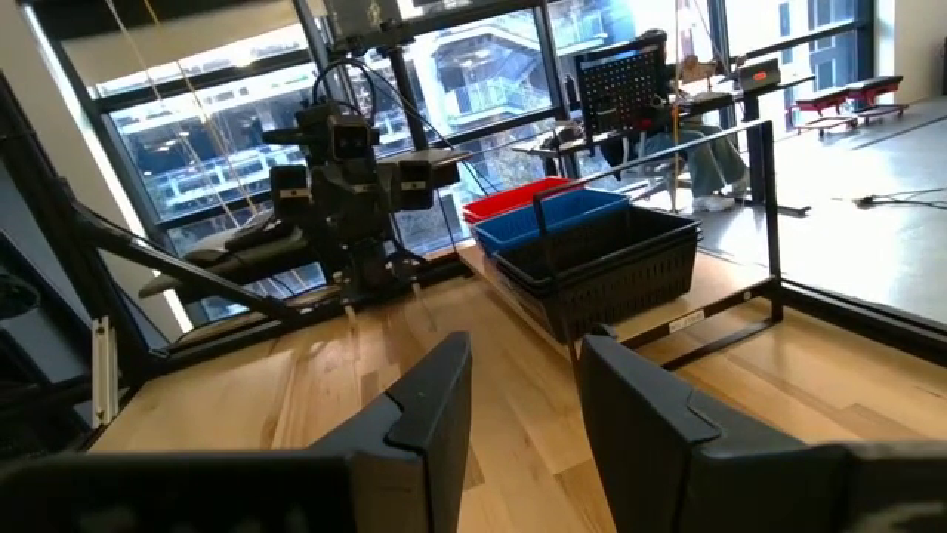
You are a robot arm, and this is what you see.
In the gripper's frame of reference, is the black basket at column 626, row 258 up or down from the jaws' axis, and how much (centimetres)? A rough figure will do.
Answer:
7 cm down.
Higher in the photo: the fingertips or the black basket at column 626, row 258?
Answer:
The black basket at column 626, row 258.
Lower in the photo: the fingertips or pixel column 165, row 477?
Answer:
Pixel column 165, row 477.
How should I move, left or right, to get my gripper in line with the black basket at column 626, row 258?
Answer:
Right.
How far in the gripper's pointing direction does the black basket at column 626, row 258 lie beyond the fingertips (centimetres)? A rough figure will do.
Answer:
26 cm.
